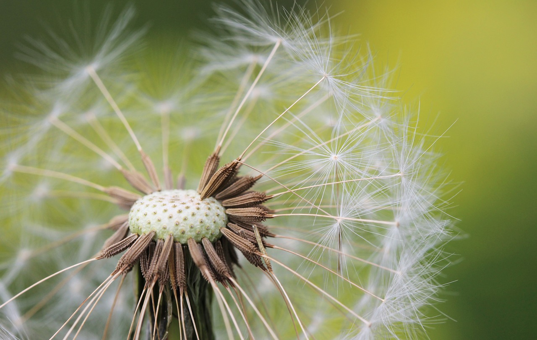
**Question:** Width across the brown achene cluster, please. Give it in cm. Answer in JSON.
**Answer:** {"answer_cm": 1.2}

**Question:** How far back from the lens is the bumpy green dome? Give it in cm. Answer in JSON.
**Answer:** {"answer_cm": 5.1}

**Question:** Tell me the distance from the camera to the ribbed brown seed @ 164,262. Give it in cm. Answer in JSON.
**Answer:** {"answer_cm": 5.0}

